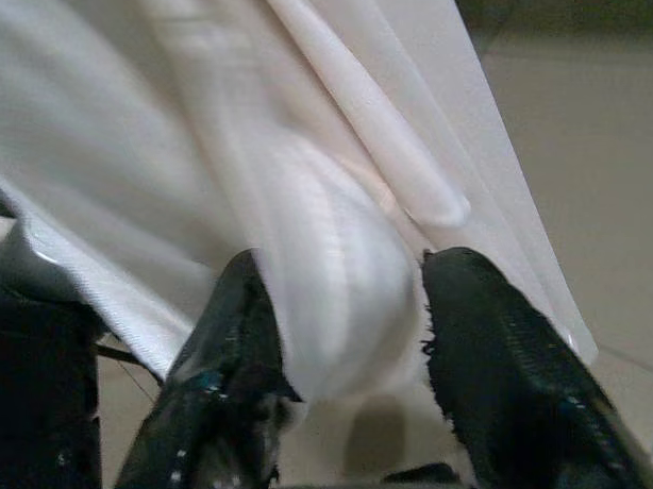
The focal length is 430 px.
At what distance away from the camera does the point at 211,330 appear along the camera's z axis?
0.214 feet

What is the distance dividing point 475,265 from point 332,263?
0.091 ft

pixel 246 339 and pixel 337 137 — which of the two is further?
pixel 337 137

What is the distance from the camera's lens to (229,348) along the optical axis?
6.3 cm

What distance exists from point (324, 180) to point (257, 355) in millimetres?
42

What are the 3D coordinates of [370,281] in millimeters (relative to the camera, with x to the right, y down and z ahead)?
(9, 7, 86)

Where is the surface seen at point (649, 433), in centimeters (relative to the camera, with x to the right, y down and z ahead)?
(46.2, 27.0, 61.5)

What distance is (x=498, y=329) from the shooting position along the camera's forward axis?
0.07 metres

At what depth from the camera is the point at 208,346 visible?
0.206 feet

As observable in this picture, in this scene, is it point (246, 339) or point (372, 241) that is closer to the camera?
point (246, 339)

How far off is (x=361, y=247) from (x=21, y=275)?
0.687ft

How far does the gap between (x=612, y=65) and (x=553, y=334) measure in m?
1.05

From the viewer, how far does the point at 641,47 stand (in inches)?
34.21

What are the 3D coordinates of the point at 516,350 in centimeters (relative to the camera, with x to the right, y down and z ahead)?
(2.8, 1.5, 6.2)

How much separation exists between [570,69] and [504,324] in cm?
103.0

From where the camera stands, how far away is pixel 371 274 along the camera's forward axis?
0.09 metres

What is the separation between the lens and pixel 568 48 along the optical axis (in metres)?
0.90

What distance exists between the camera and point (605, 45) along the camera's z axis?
0.89 metres

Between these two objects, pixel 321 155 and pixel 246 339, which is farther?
pixel 321 155

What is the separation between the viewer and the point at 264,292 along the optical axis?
0.246ft
